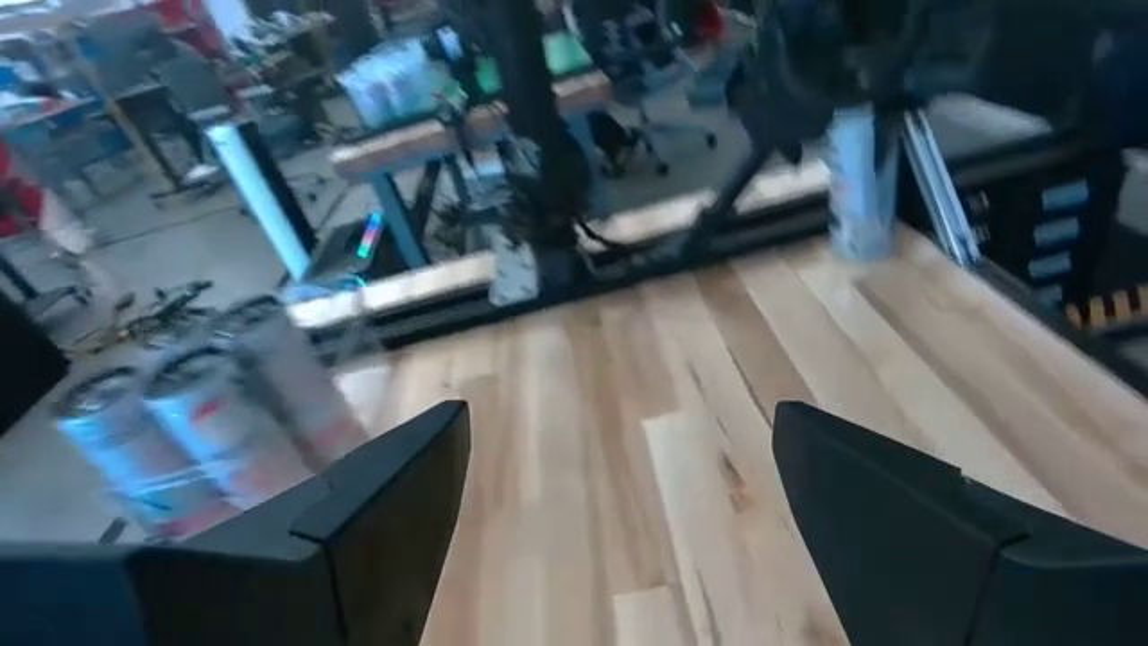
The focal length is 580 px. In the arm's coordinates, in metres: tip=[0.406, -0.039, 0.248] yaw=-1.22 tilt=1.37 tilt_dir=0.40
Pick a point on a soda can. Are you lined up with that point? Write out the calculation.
Soda can: at (104, 422)
Spot straight below the gripper: below the image
Error right in the image ≈ -0.369 m
Error up in the image ≈ 0.216 m
Image right, in the arm's axes = (cos(yaw), sin(yaw)) = (cos(-1.22), sin(-1.22)) = (0.344, -0.939)
Image up, in the arm's axes = (-sin(yaw), cos(yaw)) = (0.939, 0.344)
Move = error right × image right + error up × image up = -0.369 × (0.344, -0.939) + 0.216 × (0.939, 0.344) = (0.076, 0.421) m
New position = tip + move = (0.406, -0.039) + (0.076, 0.421) = (0.482, 0.382) m
Distance to move = √(0.076² + 0.421²) = 0.428 m
Lined up (within 0.02 m)? 0.428 ≥ 0.02, so no
